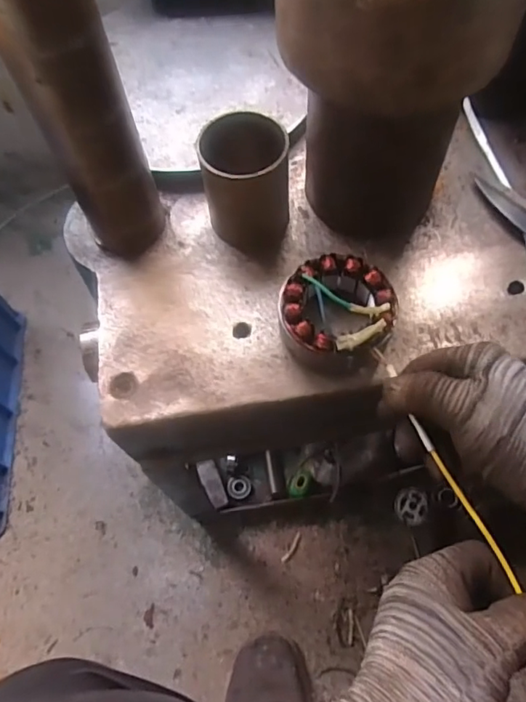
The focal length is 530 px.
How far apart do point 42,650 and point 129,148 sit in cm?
69.0

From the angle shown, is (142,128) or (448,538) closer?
(142,128)

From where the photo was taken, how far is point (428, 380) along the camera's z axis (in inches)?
12.85

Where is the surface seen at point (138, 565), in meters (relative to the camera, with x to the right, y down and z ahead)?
(-0.181, 0.311, 0.776)

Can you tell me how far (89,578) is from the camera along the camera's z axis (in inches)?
30.51

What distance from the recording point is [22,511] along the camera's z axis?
821mm

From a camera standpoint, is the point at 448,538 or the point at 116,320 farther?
the point at 448,538

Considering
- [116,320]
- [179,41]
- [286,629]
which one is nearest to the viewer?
[116,320]

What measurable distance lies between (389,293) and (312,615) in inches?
21.02

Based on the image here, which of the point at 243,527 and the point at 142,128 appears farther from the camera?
the point at 243,527

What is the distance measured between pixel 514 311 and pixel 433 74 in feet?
0.687

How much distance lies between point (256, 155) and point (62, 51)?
148 mm

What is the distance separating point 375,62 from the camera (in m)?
0.289

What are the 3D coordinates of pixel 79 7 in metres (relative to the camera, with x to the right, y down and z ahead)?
(-0.106, -0.198, 0.308)

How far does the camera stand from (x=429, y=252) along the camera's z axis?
0.455 metres

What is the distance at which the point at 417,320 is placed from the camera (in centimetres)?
42.8

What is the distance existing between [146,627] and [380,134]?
690mm

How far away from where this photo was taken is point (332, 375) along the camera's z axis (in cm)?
41.1

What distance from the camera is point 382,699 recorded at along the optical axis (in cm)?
26.3

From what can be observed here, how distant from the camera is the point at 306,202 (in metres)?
0.486

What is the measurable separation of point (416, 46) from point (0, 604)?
84.2cm

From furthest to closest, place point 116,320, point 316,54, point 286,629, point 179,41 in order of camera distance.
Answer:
point 286,629
point 179,41
point 116,320
point 316,54

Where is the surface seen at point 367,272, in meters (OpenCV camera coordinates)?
(0.080, -0.060, 0.408)
